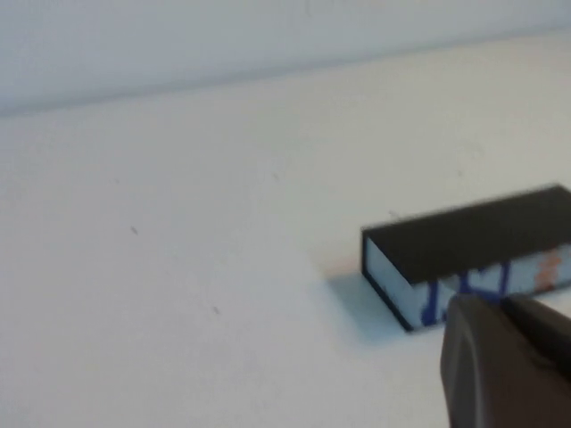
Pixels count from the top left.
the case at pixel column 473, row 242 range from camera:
35.6 centimeters
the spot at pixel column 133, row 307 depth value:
36.9 centimeters
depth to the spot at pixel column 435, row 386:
30.3 centimeters
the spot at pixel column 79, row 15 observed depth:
60.0 centimeters
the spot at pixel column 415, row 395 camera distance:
29.9 centimeters
